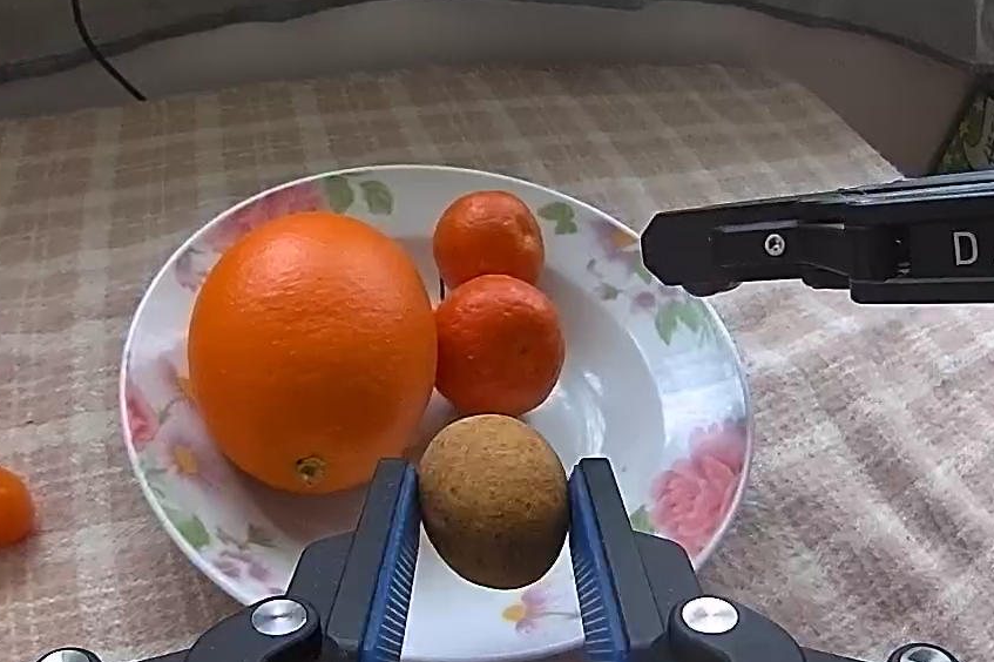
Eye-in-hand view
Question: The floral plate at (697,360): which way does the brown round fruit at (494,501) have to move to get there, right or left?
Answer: right

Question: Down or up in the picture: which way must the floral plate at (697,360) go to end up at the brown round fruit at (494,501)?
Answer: down

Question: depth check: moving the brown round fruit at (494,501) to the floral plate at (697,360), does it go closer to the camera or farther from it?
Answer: farther

